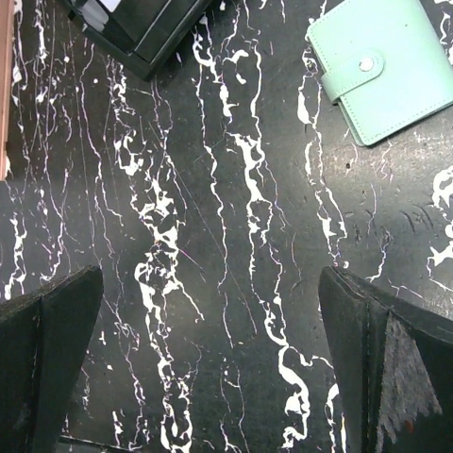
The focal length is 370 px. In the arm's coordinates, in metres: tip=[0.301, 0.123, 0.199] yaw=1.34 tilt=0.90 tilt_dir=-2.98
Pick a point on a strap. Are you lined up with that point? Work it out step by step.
Strap: pixel (362, 68)
Where the gripper would land if lowered straight down: (310, 235)
Error right in the image ~ 0.041 m
Error up in the image ~ 0.127 m
Image right, in the arm's axes = (cos(yaw), sin(yaw)) = (cos(1.34), sin(1.34)) = (0.229, 0.973)
Image up, in the arm's axes = (-sin(yaw), cos(yaw)) = (-0.973, 0.229)
Move = error right * image right + error up * image up = 0.041 * (0.229, 0.973) + 0.127 * (-0.973, 0.229) = (-0.114, 0.069) m
New position = tip + move = (0.301, 0.123) + (-0.114, 0.069) = (0.187, 0.192) m
Length of the move = sqrt((-0.114)**2 + 0.069**2) = 0.133 m
Lined up (within 0.02 m)? 0.133 >= 0.02, so no
